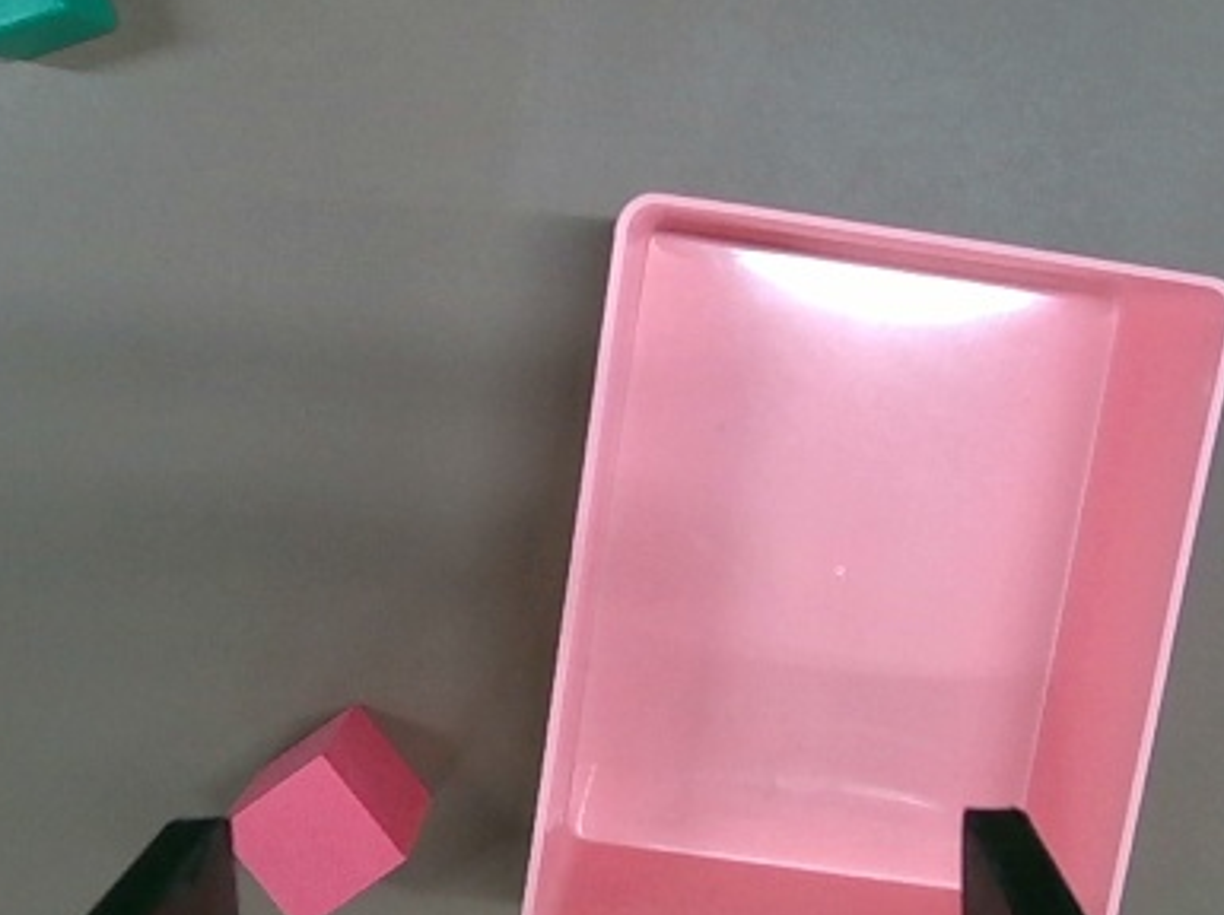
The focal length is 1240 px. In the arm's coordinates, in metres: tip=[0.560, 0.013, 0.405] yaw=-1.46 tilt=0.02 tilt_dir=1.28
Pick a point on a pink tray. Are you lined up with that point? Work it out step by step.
Pink tray: at (1152, 576)
Where the gripper would land: (664, 419)
Error right in the picture ≈ 0.200 m
Error up in the picture ≈ -0.056 m
Picture right, in the arm's axes = (cos(yaw), sin(yaw)) = (cos(-1.46), sin(-1.46)) = (0.111, -0.994)
Picture up, in the arm's axes = (-sin(yaw), cos(yaw)) = (0.994, 0.111)
Move = error right × picture right + error up × picture up = 0.200 × (0.111, -0.994) + (-0.056) × (0.994, 0.111) = (-0.033, -0.205) m
Goal = tip + move = (0.560, 0.013) + (-0.033, -0.205) = (0.527, -0.192) m
Distance to move = √((-0.033)² + (-0.205)²) = 0.208 m
Lined up (within 0.02 m)? 0.208 ≥ 0.02, so no
